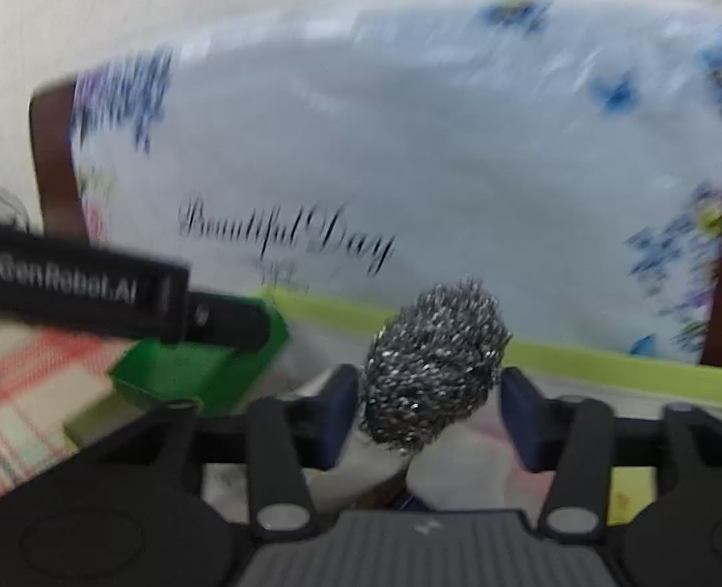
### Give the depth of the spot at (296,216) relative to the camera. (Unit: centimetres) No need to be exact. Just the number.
28

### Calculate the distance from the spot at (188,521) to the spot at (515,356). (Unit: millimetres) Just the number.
194

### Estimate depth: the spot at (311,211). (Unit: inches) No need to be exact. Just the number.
11

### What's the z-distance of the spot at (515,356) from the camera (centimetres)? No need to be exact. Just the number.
23

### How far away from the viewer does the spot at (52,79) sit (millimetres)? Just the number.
428

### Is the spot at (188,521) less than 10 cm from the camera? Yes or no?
Yes.

